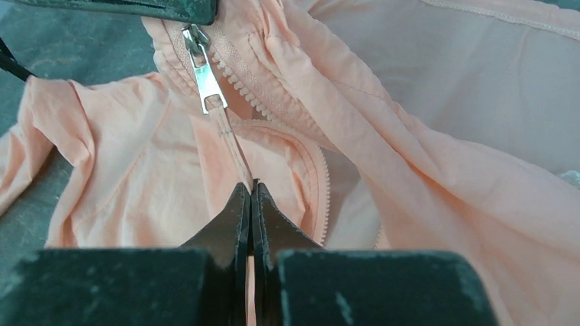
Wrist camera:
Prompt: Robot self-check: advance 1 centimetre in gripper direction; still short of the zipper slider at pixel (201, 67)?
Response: Yes.

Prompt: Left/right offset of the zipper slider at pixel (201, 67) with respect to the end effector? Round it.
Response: Left 2 centimetres.

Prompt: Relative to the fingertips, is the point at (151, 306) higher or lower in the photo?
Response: Lower.

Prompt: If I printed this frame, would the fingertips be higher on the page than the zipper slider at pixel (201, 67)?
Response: No.

